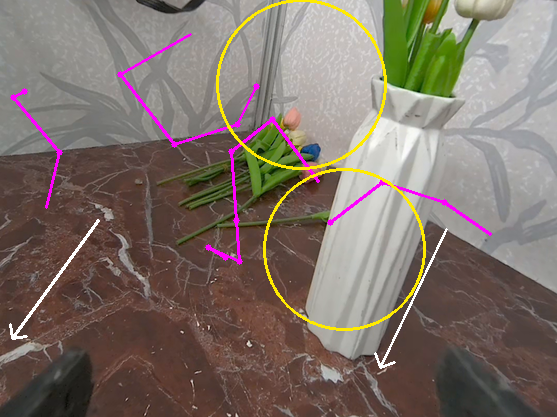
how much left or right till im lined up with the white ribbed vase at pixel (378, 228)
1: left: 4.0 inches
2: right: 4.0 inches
2: right: 4.0 inches
